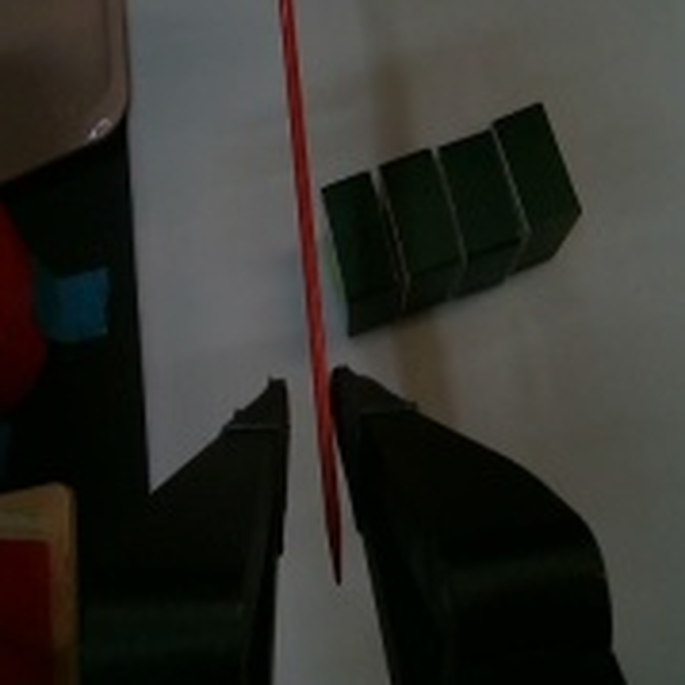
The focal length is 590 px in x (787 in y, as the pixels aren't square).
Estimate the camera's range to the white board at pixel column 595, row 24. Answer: 26.4 centimeters
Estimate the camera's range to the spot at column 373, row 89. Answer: 26.5 centimeters
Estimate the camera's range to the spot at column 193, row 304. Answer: 25.0 centimeters
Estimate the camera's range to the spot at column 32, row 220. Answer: 26.5 centimeters
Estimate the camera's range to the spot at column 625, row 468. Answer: 21.8 centimeters
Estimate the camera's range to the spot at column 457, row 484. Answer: 8.8 centimeters
